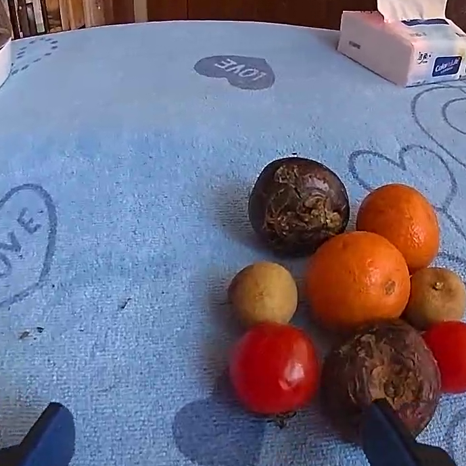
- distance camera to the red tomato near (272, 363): 0.121 m.
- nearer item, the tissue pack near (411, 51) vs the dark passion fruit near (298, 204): The dark passion fruit.
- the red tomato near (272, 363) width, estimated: 0.027 m.
